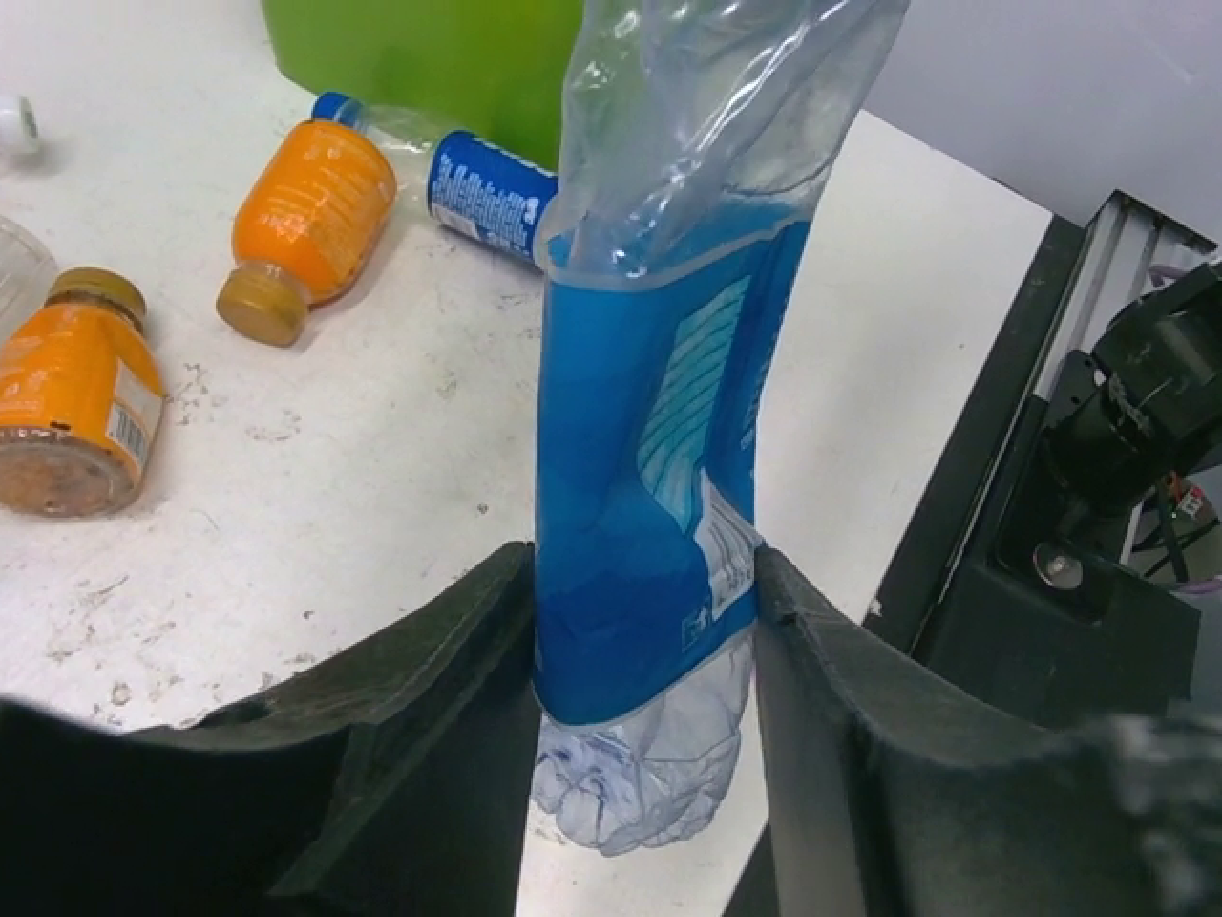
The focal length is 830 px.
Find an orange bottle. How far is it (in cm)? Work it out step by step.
Pixel: (316, 211)
Edges: (246, 333), (360, 134)
Span in the image = sqrt((360 - 246)^2 + (333 - 134)^2) = 229 px
Actual span: about 12.3 cm
Distance from the camera = focal length * actual span / span in the image = 830 * 12.3 / 229 = 44.6 cm
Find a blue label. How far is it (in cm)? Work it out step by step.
Pixel: (489, 191)
Edges: (468, 235), (508, 153)
Span in the image = sqrt((508 - 468)^2 + (235 - 153)^2) = 91 px
Actual span: about 5.2 cm
Distance from the camera = focal length * actual span / span in the image = 830 * 5.2 / 91 = 47.4 cm
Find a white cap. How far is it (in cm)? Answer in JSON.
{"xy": [6, 109], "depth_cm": 43.3}
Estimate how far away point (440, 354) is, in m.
0.458
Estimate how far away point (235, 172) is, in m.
0.496
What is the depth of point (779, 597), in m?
0.119
